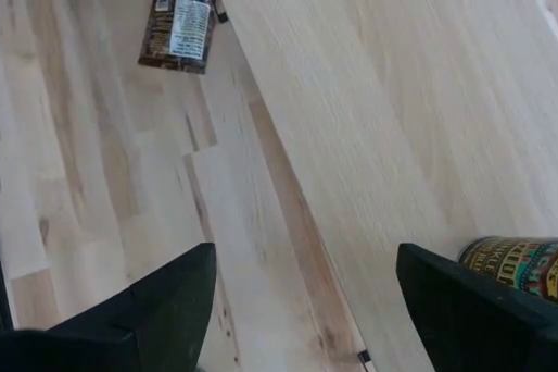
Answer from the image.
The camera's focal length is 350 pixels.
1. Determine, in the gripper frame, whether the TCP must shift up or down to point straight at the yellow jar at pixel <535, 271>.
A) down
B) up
A
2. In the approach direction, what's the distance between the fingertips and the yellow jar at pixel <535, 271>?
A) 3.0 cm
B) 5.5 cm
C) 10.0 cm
A
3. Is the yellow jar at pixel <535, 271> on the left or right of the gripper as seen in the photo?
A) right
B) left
A
